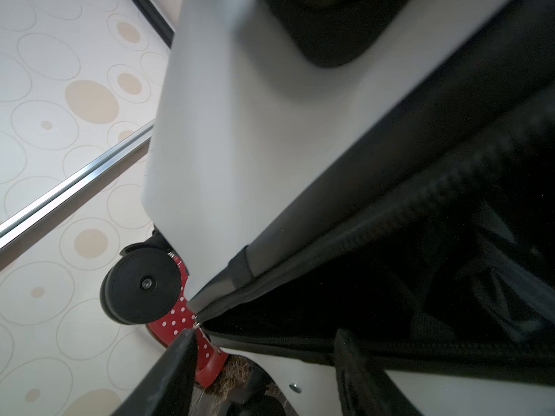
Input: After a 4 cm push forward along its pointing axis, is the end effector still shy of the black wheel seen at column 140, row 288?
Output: Yes.
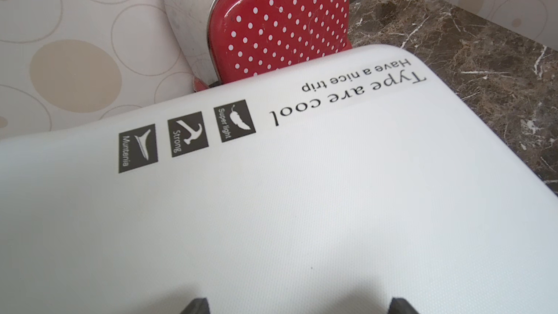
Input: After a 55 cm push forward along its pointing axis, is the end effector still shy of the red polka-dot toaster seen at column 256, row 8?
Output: No.
